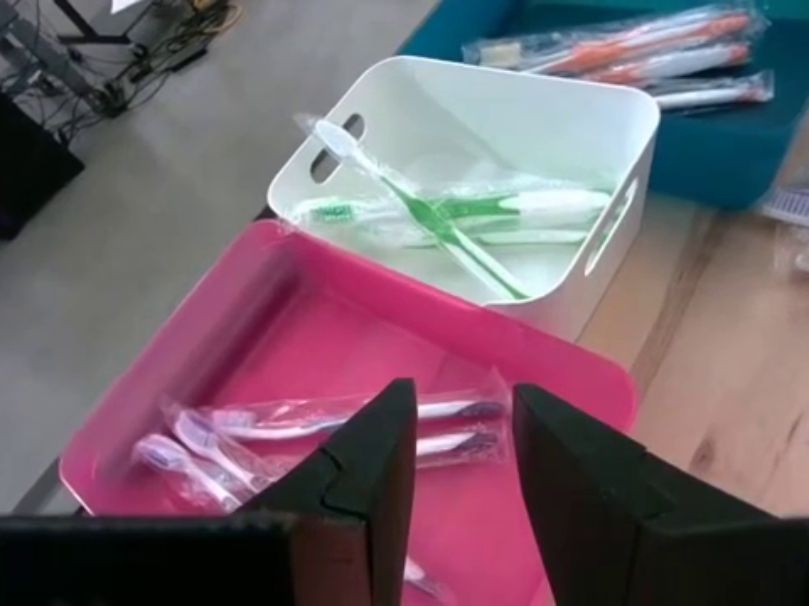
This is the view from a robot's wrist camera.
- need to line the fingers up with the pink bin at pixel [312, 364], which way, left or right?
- Looks like left.
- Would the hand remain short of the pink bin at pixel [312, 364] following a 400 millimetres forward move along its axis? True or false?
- False.
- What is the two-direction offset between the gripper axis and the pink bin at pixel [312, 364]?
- The gripper should go 77 millimetres to the left and 100 millimetres down.
